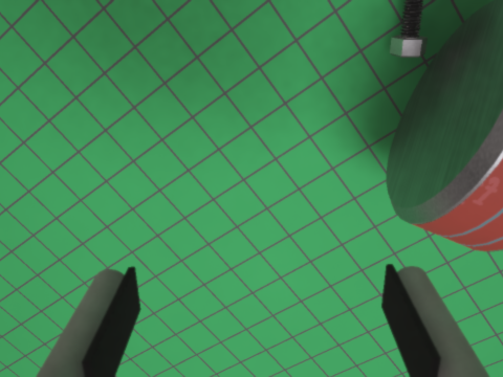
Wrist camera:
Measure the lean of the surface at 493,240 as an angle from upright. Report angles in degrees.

51°

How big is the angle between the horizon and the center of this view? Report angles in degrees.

63°

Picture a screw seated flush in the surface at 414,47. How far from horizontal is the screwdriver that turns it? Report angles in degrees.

89°

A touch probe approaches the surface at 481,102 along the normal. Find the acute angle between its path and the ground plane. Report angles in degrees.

0°

